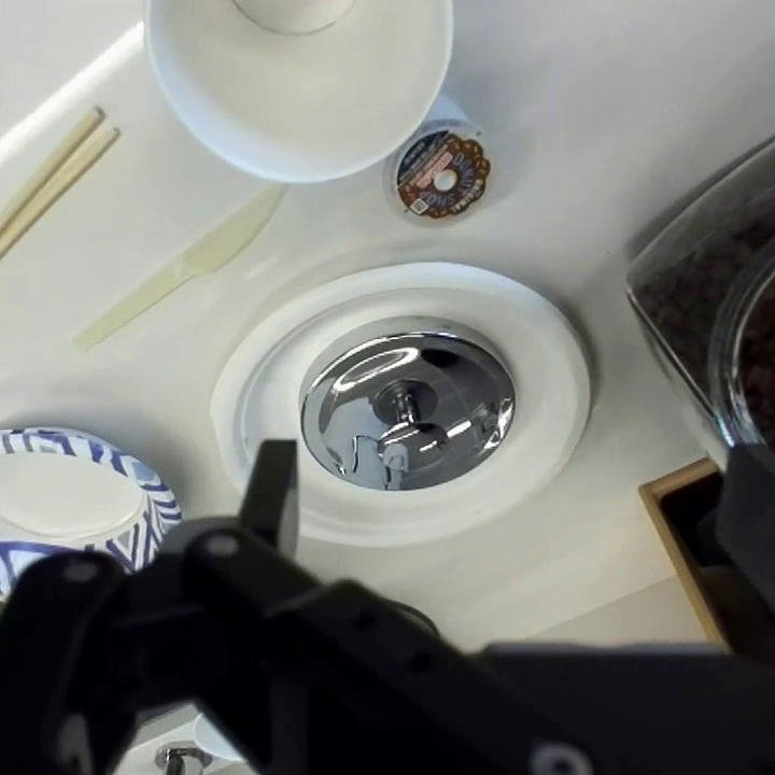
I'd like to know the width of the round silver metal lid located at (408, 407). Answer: Around 12.8 centimetres across.
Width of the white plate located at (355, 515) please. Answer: Probably around 21.7 centimetres.
